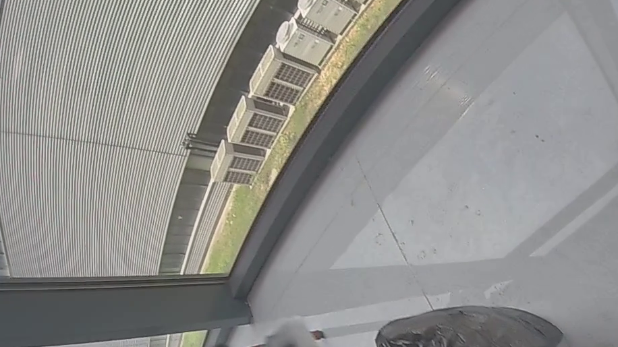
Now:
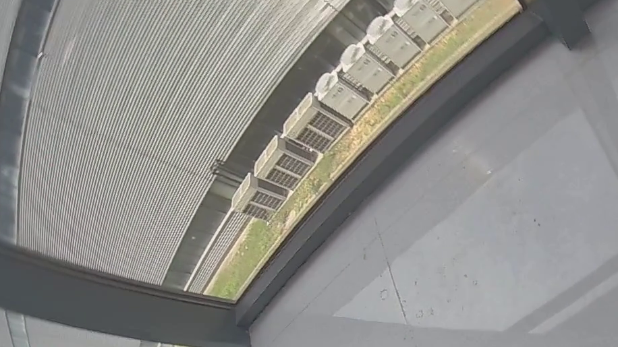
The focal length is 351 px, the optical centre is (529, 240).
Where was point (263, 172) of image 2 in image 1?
[237, 136]
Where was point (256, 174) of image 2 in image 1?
[229, 140]
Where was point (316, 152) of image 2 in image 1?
[287, 105]
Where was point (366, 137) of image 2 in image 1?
[336, 80]
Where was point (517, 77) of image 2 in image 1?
out of view
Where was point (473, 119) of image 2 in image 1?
[452, 35]
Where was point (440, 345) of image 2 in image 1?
[450, 286]
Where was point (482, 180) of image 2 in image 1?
[471, 100]
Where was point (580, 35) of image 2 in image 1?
out of view
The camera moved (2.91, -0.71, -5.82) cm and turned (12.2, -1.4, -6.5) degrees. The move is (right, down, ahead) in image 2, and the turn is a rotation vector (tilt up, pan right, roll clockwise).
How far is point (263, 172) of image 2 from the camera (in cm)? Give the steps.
Match in image 1: (237, 136)
Lens distortion: too large to triangulate
Estimated depth ≈ 76.0 cm
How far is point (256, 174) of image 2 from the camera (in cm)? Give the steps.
Match in image 1: (229, 140)
Lens distortion: too large to triangulate
Estimated depth ≈ 75.2 cm
